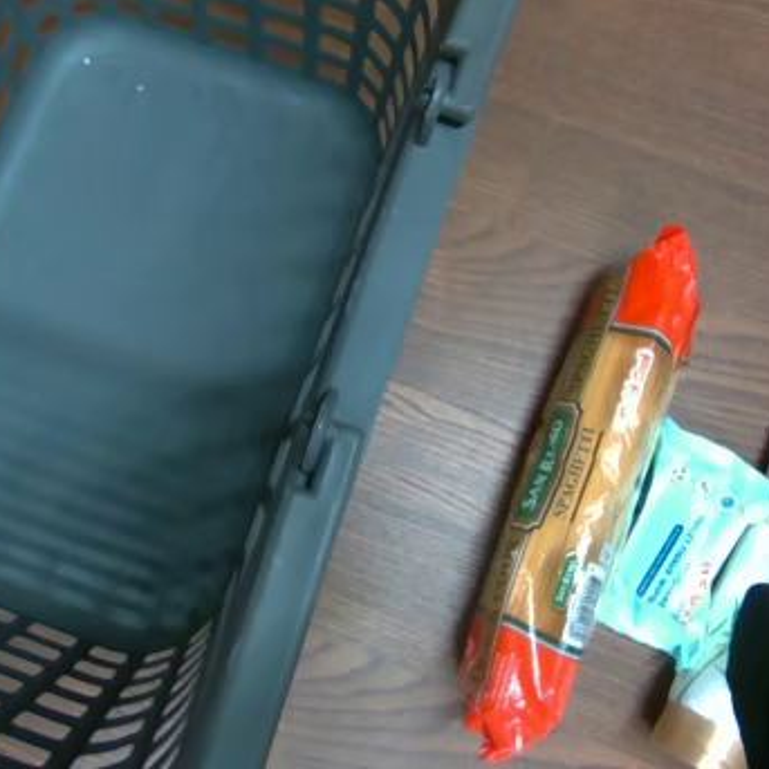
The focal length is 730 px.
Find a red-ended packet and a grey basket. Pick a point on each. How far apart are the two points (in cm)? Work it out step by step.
Red-ended packet: pixel (597, 424), depth ≈ 41.2 cm
Grey basket: pixel (30, 196), depth ≈ 45.2 cm
Gap in the image plane ≈ 36.6 cm
Depth gap = 45.2 − 41.2 = 4.0 cm
Total distance = √(gap in the image plane² + depth gap²) = √(36.6² + 4.0²) = 36.8 cm
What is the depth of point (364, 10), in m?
0.38
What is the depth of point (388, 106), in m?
0.42
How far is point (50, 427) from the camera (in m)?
0.43
